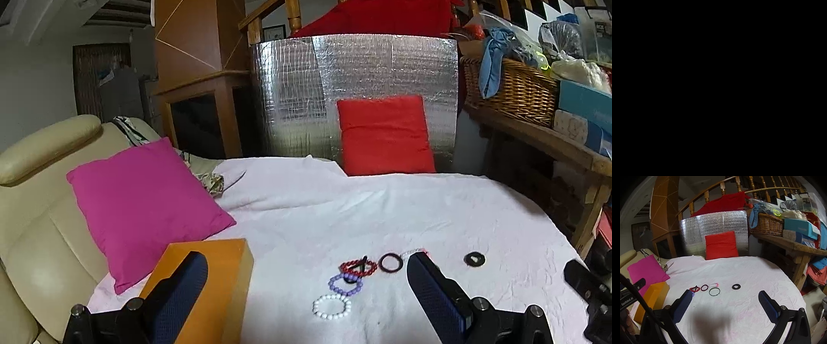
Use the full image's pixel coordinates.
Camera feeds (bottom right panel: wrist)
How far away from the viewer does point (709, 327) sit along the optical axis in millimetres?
241

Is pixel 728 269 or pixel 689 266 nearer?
pixel 728 269

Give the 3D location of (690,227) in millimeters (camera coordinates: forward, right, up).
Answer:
(977, -504, 568)

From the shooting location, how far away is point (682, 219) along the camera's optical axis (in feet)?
2.968

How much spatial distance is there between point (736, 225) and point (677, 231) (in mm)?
879

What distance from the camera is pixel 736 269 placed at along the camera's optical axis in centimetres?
62.4

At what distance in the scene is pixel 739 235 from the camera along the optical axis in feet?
3.432

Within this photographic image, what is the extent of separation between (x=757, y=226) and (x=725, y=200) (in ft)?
2.045

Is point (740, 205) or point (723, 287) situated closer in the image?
point (723, 287)

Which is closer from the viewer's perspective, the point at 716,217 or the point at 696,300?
the point at 696,300

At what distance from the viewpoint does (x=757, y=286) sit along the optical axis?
0.425 m

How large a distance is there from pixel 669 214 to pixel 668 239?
38.4 centimetres

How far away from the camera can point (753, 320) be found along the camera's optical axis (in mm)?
252

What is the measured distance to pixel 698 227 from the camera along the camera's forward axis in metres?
0.987

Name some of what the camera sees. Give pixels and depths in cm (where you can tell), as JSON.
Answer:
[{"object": "black ring", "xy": [736, 286]}, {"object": "wicker basket", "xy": [767, 223], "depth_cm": 58.8}, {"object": "clear pink bracelet", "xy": [713, 284]}, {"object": "green metal bangle", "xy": [714, 291]}]

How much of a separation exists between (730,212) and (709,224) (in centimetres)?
32.8

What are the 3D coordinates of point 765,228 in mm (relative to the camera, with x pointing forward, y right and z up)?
(622, 389, 372)

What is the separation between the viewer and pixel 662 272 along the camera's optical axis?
1.912 ft
